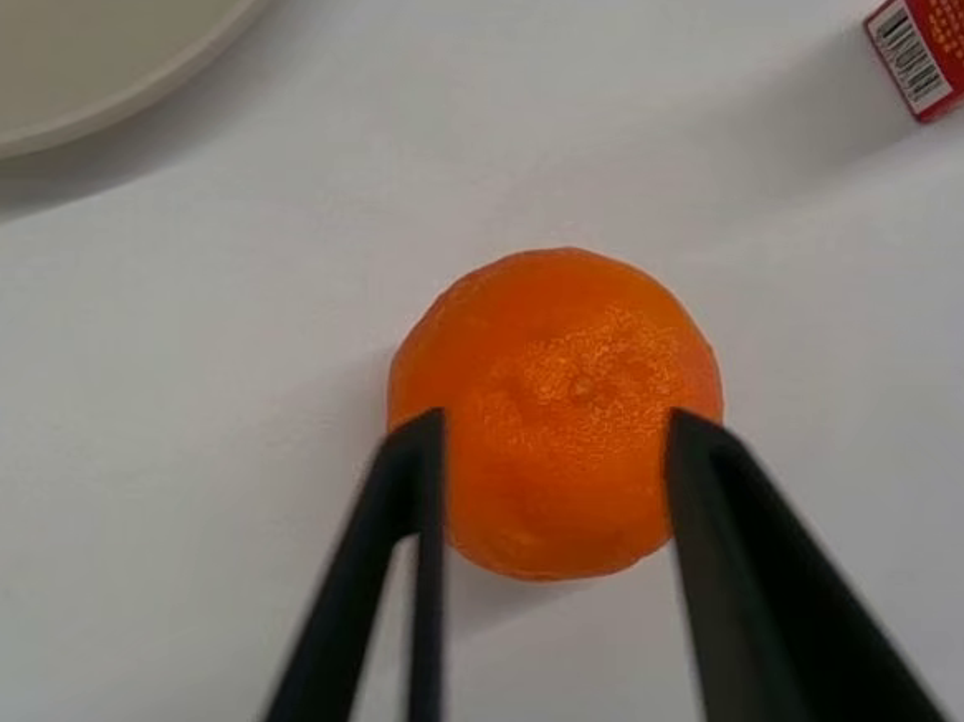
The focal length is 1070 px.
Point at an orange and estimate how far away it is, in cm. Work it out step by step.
Pixel: (556, 354)
Edge pixels: (485, 266), (641, 557)
Size in the image = √((641 - 485)² + (557 - 266)²) = 330 px
Physical size ≈ 6.8 cm
Distance = focal length · physical size / size in the image = 1070 · 6.8 / 330 = 22.0 cm
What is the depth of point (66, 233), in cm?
26.5
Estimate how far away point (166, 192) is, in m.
0.269
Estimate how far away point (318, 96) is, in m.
0.275
